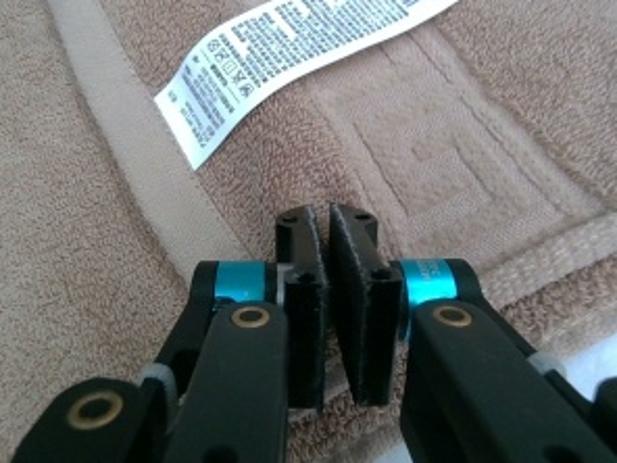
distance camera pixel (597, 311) 9.1 cm
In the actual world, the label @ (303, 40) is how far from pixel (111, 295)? 9.5 cm
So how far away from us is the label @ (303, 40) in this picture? 14.1 cm
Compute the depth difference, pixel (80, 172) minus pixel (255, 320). 5.4 cm
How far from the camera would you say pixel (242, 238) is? 11.0 cm
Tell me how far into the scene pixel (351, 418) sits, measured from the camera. 8.8 cm
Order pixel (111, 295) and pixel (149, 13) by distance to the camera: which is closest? pixel (111, 295)
